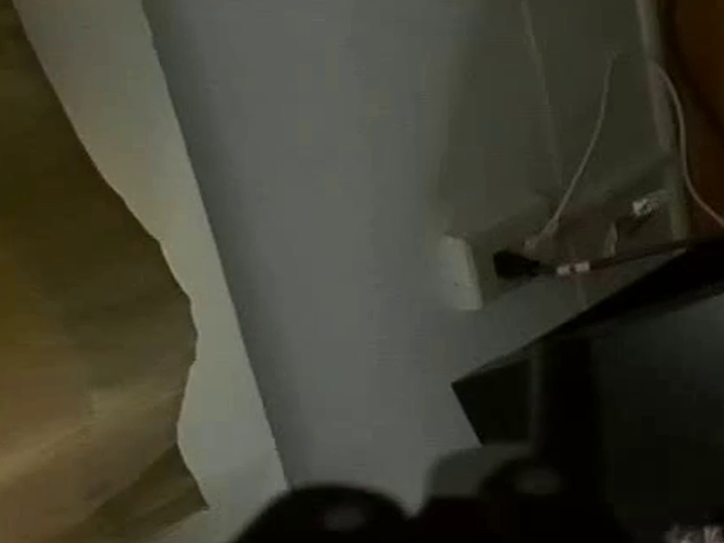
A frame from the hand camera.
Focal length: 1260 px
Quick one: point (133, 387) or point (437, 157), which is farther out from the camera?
point (437, 157)
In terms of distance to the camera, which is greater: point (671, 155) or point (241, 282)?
point (671, 155)
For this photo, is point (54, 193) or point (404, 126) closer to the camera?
point (54, 193)
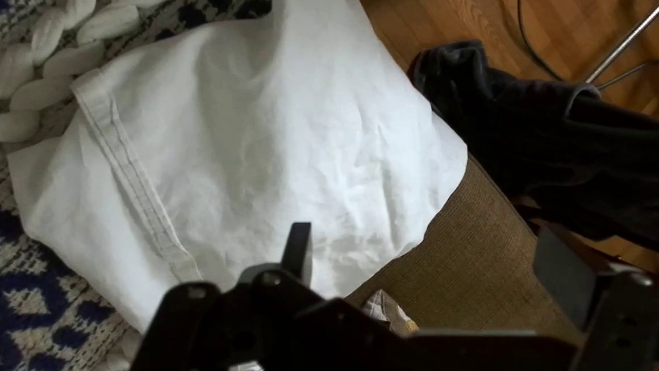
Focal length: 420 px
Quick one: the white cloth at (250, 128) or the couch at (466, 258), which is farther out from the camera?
the couch
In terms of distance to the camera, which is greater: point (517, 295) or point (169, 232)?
point (517, 295)
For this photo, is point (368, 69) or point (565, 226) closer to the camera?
point (368, 69)
